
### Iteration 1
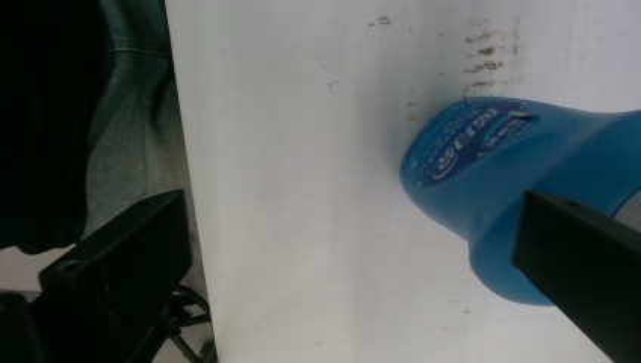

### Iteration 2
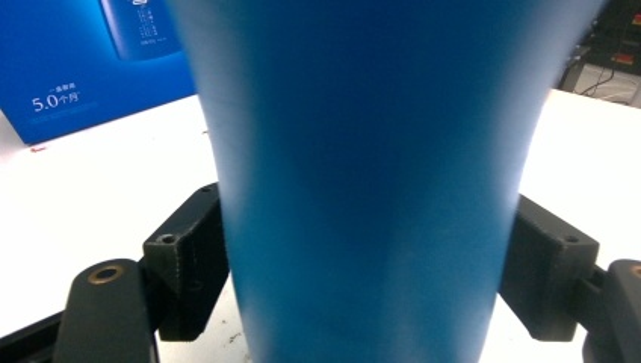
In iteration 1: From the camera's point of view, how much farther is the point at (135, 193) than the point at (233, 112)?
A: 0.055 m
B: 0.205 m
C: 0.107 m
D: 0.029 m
C

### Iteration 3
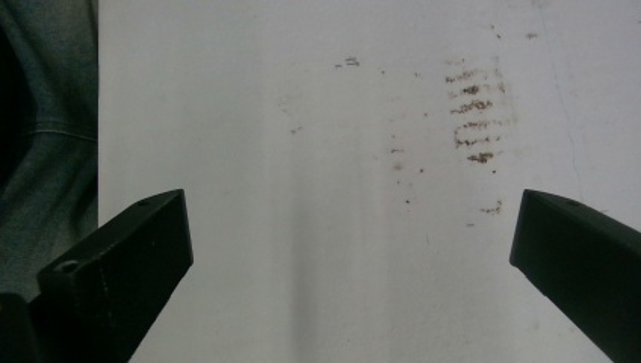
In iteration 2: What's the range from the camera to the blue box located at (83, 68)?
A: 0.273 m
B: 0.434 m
A
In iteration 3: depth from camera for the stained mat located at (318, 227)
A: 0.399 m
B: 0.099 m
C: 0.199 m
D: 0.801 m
C
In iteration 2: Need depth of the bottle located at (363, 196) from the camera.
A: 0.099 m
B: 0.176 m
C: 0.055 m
C
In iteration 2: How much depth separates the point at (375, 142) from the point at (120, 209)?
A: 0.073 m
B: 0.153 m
B
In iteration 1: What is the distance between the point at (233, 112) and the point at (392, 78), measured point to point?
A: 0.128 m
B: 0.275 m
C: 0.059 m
A
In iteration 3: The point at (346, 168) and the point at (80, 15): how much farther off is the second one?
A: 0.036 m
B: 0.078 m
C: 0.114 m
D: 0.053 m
C
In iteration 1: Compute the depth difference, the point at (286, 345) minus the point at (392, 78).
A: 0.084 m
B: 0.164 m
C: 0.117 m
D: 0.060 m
D
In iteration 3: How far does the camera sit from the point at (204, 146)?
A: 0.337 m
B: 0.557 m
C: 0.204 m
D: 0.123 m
C
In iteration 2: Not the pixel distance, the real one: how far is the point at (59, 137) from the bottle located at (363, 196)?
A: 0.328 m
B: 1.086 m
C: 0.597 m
A
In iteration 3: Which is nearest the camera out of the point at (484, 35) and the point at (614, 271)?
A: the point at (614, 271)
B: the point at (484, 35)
A
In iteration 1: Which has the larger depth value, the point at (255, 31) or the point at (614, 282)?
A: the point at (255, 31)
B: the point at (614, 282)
A
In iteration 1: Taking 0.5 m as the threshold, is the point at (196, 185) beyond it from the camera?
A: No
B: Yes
A
